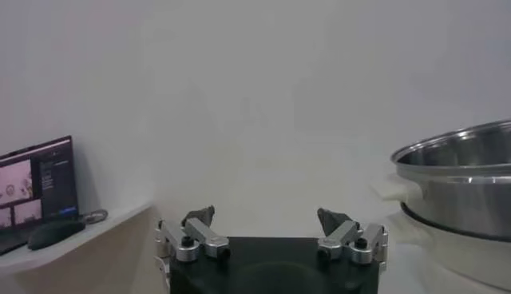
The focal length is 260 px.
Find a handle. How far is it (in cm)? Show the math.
Location: (393, 187)
Opposite edges: (370, 184), (421, 190)
Span in the image = sqrt((421 - 370)^2 + (190 - 184)^2) = 51 px
Real span: about 7.0 cm
Distance = focal length * real span / span in the image = 260 * 7.0 / 51 = 35.7 cm
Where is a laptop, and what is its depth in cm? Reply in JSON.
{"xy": [37, 184], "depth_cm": 79.6}
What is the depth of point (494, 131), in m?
0.424
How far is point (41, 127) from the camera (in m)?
0.818
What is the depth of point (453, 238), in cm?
28.8
